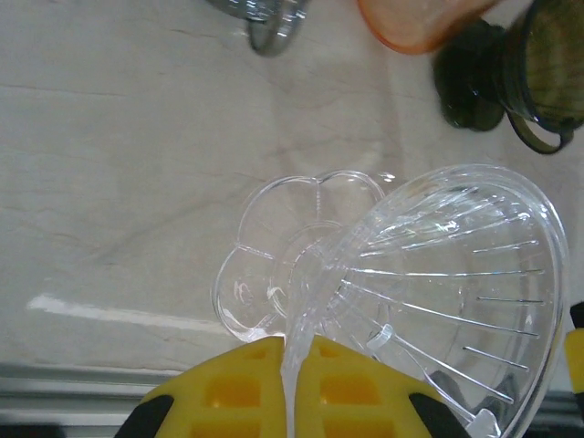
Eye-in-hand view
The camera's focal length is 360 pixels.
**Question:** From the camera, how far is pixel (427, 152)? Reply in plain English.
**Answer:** Pixel (427, 152) sits 31.7cm from the camera.

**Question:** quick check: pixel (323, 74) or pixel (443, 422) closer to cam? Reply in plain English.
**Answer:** In the depth comparison of pixel (323, 74) and pixel (443, 422), the closer one is pixel (443, 422).

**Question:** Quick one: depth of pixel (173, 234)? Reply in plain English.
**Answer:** The distance from the camera to pixel (173, 234) is 24.5cm.

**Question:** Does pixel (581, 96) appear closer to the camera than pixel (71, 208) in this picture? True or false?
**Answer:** false

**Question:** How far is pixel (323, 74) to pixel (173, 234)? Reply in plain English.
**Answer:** The distance from pixel (323, 74) to pixel (173, 234) is 16.1cm.

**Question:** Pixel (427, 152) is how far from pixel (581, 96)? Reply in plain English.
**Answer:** The direct distance between pixel (581, 96) and pixel (427, 152) works out to 11.8cm.

